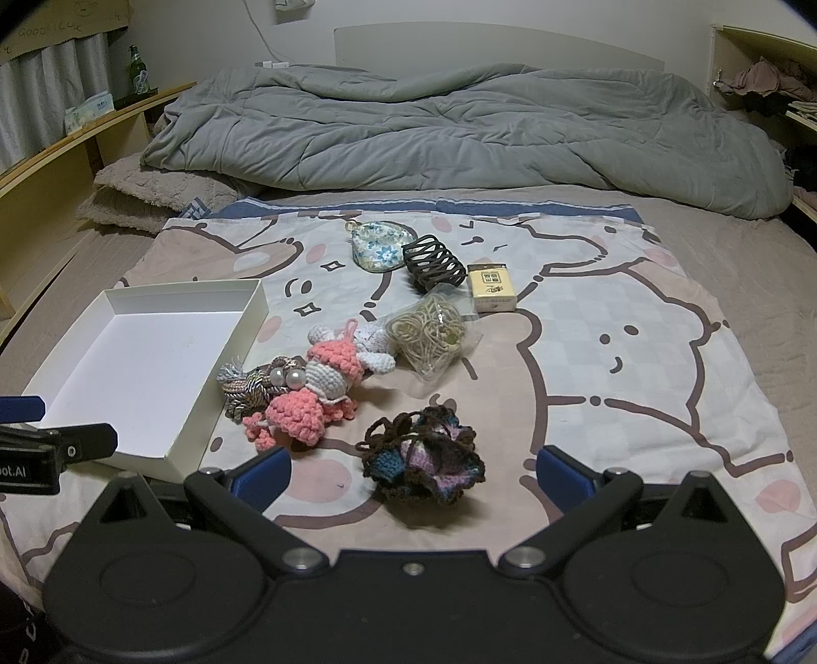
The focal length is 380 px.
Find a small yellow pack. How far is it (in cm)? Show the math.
Location: (490, 290)
Opposite edges: (470, 289), (513, 286)
Size in pixels = √((513 - 470)² + (289 - 286)²) = 43 px
Physical size ≈ 5.3 cm
Depth = focal length × physical size / size in pixels = 380 × 5.3 / 43 = 46.8 cm
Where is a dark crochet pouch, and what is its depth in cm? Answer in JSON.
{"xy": [424, 459], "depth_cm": 26.4}
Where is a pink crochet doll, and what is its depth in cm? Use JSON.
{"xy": [317, 393], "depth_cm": 32.0}
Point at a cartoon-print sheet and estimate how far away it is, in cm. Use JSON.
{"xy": [637, 358], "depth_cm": 37.7}
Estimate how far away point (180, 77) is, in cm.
92.8
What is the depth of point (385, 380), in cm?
37.7
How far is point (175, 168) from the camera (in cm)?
66.3
